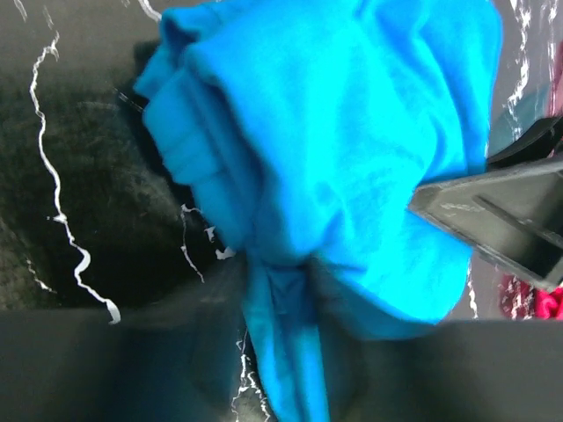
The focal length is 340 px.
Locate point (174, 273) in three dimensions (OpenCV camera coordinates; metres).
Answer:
(-0.044, 0.024, 0.138)

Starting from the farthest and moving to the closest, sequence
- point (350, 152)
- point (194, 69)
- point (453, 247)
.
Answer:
point (453, 247), point (350, 152), point (194, 69)

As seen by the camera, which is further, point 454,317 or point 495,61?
point 454,317

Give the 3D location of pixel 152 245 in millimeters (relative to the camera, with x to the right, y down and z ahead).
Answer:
(-50, 12, 132)

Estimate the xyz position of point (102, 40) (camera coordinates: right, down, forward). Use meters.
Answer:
(-0.061, -0.059, 0.115)

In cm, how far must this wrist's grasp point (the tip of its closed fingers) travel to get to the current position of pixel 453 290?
10.9

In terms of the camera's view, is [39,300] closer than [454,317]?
Yes

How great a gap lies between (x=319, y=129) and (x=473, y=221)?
0.366 feet

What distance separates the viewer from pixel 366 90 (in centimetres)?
13.1

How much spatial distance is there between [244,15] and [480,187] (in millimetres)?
143

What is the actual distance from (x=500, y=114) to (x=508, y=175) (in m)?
0.185

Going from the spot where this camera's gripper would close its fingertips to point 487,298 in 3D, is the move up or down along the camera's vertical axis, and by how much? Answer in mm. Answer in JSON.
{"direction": "down", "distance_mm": 64}

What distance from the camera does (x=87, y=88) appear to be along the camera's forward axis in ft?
0.373

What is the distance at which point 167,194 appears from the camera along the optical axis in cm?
13.3

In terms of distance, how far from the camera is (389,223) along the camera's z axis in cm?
14.7

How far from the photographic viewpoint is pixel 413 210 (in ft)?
0.585

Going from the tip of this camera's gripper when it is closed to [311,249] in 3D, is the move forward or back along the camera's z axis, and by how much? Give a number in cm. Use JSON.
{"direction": "back", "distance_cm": 2.2}

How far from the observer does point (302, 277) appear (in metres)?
0.132

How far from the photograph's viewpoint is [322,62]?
0.393 feet

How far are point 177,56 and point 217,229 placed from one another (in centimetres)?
6.4

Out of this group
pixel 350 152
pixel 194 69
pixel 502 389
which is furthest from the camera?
pixel 350 152

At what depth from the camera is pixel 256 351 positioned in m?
0.151

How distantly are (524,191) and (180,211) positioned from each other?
0.565ft

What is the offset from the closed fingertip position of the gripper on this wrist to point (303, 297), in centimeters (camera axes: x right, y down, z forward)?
(1.0, 1.3, -1.6)

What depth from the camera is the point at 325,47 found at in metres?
0.120

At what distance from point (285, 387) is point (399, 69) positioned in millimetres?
148

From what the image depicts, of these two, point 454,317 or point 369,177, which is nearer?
point 369,177
